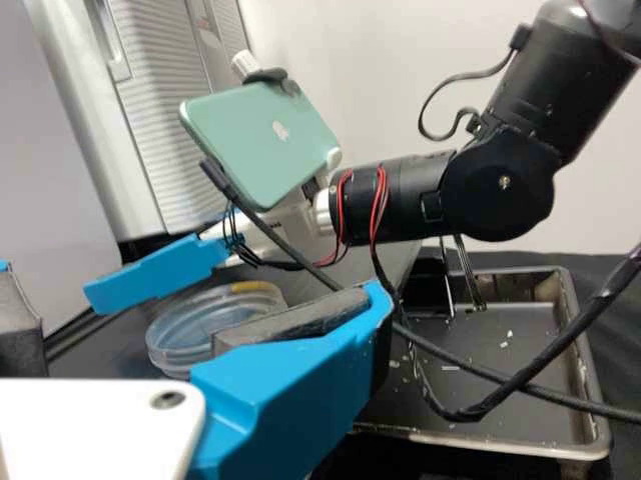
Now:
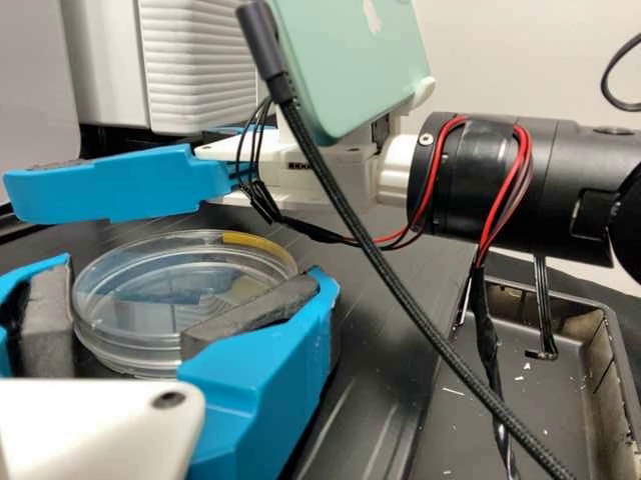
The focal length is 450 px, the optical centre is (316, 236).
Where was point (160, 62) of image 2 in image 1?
[164, 184]
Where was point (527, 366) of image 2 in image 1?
[510, 334]
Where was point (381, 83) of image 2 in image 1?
[295, 166]
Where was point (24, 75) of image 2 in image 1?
[73, 220]
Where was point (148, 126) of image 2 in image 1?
[165, 230]
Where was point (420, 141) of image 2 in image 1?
[330, 191]
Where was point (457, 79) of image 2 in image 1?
[396, 124]
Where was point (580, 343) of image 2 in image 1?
[552, 304]
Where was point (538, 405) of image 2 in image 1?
[520, 360]
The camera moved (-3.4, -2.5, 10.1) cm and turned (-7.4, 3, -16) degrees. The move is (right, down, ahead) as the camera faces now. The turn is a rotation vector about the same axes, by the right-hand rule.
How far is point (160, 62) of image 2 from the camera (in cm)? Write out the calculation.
Match in image 1: (164, 184)
Lens distortion: small
Without the rotation = (164, 184) rotated by (7.4, -3, 16) degrees = (162, 77)
Disparity in y = 77 - 62 = 15 px
Pixels from centre = 77 - 236 = -159 px
Depth = (focal length * move down - pixels from centre * move ahead) / disparity = (450 * (-2.5) - (-159) * 10.1) / 15 = (-1125 - (-1605.9)) / 15 = 480.9 / 15 = 32.1 cm
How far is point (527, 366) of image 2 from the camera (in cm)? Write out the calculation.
Match in image 1: (510, 334)
Lens distortion: small
Without the rotation = (510, 334) rotated by (7.4, -3, 16) degrees = (453, 318)
Disparity in x = 453 - 527 = -74 px
Pixels from centre = 453 - 316 = 137 px
Depth = (focal length * move right - pixels from centre * move ahead) / disparity = (450 * (-3.4) - 137 * 10.1) / (-74) = (-1530 - 1383.7) / (-74) = -2913.7 / (-74) = 39.4 cm
